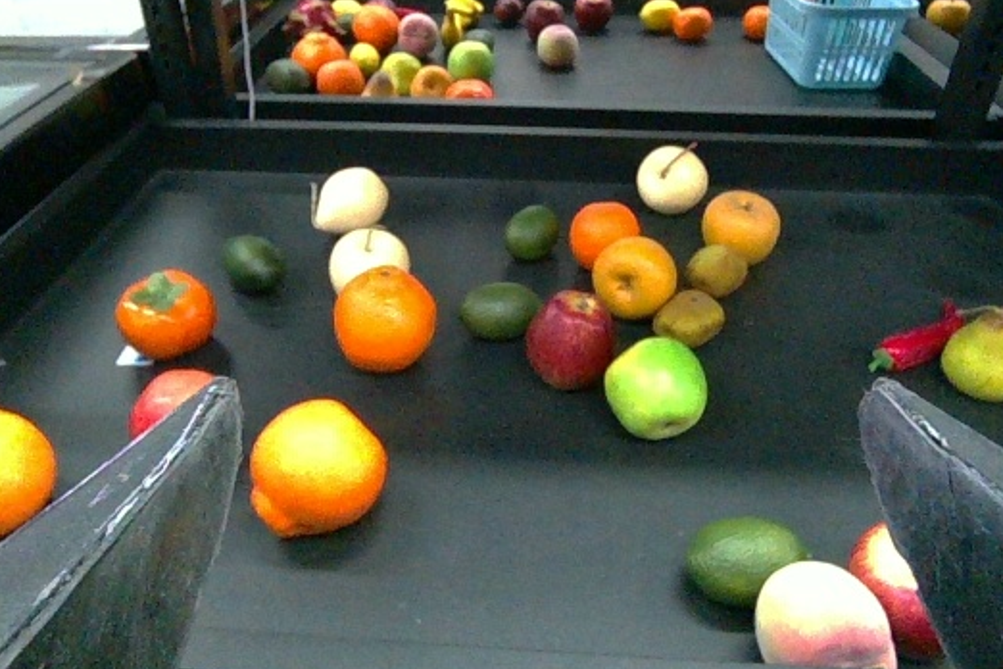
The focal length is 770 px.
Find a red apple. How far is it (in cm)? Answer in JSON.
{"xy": [569, 335], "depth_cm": 67.6}
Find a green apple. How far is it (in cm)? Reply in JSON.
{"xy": [656, 381], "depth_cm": 62.3}
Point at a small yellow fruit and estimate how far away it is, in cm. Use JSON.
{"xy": [660, 12], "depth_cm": 173.8}
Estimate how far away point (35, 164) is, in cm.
86.2
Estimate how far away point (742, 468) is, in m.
0.63
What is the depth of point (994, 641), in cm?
7.9
